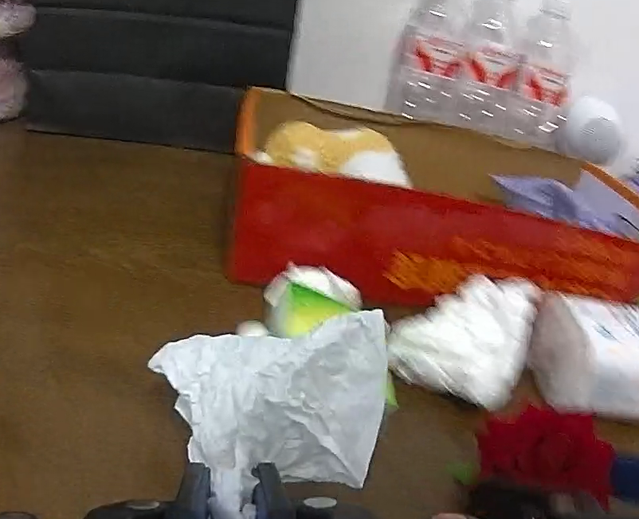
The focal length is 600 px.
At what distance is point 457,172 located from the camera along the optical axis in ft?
1.720

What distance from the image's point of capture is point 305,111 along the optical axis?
493 mm

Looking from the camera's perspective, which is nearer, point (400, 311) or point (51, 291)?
point (51, 291)

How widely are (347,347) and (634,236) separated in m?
0.384

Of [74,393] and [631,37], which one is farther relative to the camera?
[631,37]

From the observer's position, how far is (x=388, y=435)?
0.231m

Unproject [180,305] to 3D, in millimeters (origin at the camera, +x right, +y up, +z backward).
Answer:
(-69, -22, -288)

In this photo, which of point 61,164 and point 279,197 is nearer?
point 279,197

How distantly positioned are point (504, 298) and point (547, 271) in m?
0.062

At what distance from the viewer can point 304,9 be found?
602mm

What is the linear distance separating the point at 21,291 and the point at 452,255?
22.5cm

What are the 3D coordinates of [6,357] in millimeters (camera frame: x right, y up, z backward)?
(-131, -39, -224)

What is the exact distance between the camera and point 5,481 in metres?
0.166

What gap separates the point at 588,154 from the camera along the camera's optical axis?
61.2 centimetres

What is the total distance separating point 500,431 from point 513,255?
141 millimetres

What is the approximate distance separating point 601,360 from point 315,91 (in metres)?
0.472

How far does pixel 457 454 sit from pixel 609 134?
1.669 ft

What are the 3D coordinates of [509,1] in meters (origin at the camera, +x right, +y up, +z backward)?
(0.210, 0.279, -0.577)

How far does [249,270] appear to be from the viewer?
0.312 m

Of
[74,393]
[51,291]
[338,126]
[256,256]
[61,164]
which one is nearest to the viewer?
[74,393]

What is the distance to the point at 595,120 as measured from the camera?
0.594 m

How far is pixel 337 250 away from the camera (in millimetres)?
309

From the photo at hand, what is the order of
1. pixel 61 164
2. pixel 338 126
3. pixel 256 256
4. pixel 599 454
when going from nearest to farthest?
1. pixel 599 454
2. pixel 256 256
3. pixel 61 164
4. pixel 338 126
